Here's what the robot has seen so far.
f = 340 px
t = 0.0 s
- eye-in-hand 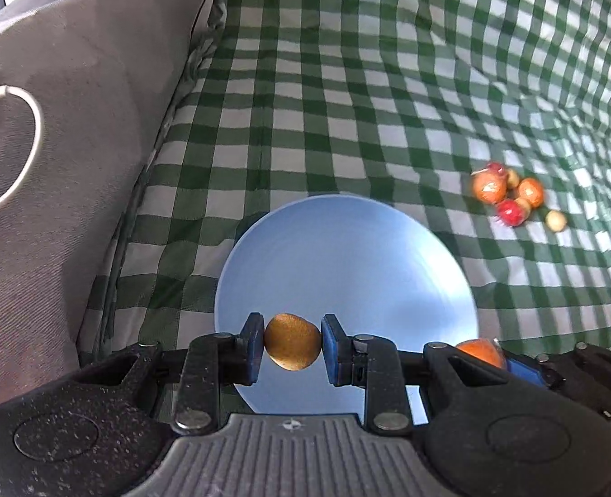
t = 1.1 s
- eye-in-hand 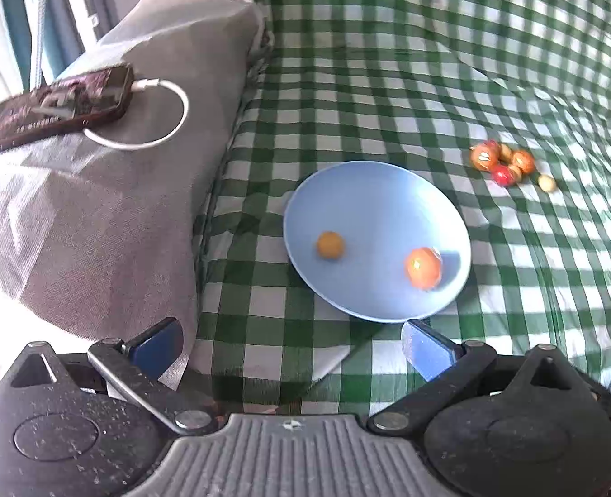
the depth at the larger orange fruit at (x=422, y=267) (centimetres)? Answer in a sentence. Judging by eye, the larger orange fruit at (x=422, y=267) is 30.3 cm from the camera.
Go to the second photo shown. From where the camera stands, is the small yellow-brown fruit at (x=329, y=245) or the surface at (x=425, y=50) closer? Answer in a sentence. Between the small yellow-brown fruit at (x=329, y=245) and the surface at (x=425, y=50), the one more in the foreground is the small yellow-brown fruit at (x=329, y=245).
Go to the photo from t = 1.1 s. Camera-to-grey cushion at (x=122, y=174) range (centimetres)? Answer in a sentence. From where the picture was taken, the grey cushion at (x=122, y=174) is about 21.2 cm away.
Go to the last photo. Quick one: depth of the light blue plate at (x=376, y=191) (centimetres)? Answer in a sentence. From where the picture was taken, the light blue plate at (x=376, y=191) is about 37.7 cm away.
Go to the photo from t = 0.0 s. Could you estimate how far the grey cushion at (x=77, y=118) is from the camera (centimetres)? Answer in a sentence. The grey cushion at (x=77, y=118) has a depth from the camera of 15.6 cm.
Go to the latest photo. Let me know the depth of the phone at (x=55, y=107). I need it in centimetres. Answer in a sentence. Relative to the camera, the phone at (x=55, y=107) sits at a depth of 20.0 cm.
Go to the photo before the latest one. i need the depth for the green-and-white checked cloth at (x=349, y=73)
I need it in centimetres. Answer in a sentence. The green-and-white checked cloth at (x=349, y=73) appears at a camera distance of 41.0 cm.
